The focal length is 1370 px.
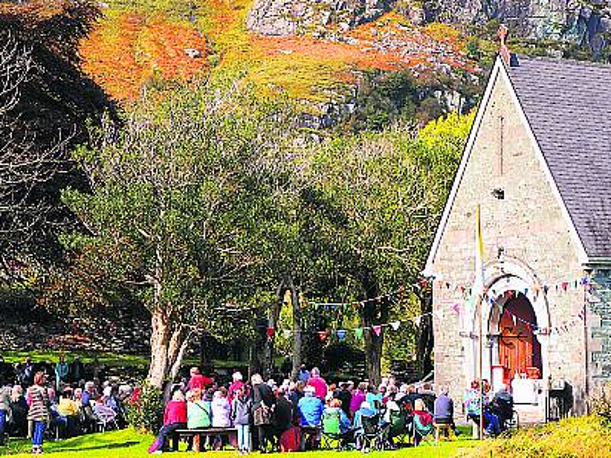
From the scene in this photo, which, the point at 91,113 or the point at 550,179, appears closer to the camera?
the point at 550,179

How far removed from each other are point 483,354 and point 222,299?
7267mm

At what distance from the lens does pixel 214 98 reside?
41.3 m

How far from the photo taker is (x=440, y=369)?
38.7 metres

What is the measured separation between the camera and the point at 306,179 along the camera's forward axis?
147 feet

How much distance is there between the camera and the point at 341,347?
169 feet

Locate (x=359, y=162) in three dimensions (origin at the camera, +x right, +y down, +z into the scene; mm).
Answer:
(1898, -2352, 48593)

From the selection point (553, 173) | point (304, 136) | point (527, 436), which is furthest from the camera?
point (304, 136)

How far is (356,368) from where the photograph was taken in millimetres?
51050

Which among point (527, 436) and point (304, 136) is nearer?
point (527, 436)

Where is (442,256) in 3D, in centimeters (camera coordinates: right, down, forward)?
(391, 78, 3926)

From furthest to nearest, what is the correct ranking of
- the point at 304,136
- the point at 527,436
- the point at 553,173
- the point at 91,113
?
the point at 304,136 → the point at 91,113 → the point at 553,173 → the point at 527,436

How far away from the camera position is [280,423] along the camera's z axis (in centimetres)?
2812

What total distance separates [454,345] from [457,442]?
865 centimetres

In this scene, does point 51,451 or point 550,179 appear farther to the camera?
point 550,179

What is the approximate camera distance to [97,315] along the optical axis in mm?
40857

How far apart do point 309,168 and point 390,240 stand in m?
3.65

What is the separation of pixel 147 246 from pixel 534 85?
11.2m

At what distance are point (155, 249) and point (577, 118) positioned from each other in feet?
38.8

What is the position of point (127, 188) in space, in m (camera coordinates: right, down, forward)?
(-4.68, -1.07, 35.80)

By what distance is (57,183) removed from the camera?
136 ft

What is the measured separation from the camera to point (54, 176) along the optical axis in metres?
41.1

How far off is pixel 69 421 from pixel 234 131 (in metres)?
10.5
